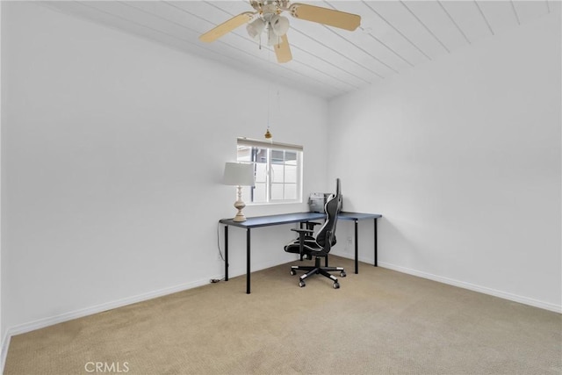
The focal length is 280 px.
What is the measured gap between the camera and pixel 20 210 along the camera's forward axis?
2.11m

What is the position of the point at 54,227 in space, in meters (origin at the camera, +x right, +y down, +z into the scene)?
(-1.85, 0.32, 2.24)

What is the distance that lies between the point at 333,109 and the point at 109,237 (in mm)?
3560

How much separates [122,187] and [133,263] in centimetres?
73

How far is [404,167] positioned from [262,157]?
6.20 ft

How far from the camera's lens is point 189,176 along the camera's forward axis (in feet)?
9.83

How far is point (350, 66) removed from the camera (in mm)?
3336

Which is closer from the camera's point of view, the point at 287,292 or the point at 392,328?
the point at 392,328

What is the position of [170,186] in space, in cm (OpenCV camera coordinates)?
(-114, -1, 286)

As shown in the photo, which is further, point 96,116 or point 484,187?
point 484,187

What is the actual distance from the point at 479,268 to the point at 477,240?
0.97 ft

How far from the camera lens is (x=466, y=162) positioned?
3008 mm

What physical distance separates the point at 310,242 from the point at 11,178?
2701 millimetres

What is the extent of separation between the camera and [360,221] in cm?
413

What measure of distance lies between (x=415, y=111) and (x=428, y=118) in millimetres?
200

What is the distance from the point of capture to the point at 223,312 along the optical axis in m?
2.44

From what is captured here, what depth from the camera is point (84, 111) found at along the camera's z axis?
2.38m

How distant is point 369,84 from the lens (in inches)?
154

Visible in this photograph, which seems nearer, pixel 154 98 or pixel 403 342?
pixel 403 342

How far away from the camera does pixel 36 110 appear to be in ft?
7.14

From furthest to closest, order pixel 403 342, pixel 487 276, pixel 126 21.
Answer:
pixel 487 276, pixel 126 21, pixel 403 342

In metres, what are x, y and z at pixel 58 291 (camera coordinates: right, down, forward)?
(-1.83, 0.85, 2.26)

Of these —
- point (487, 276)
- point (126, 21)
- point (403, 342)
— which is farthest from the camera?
point (487, 276)
